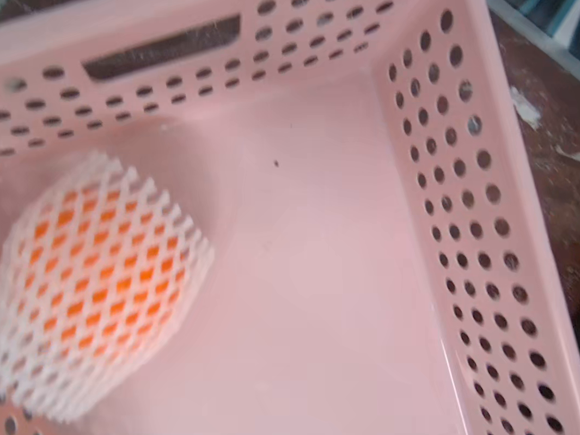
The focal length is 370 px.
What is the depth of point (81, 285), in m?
0.143
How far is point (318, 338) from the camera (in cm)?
22.1
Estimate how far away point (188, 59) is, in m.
0.162
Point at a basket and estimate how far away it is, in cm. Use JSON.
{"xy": [468, 222], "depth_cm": 17.6}
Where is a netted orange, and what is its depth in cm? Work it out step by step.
Location: (94, 292)
Endpoints: (15, 223), (150, 358)
Size in pixels = sqrt((150 - 15)^2 + (358 - 223)^2) = 191 px
True size ≈ 7.8 cm
Distance = focal length * true size / size in pixels = 370 * 7.8 / 191 = 15.1 cm
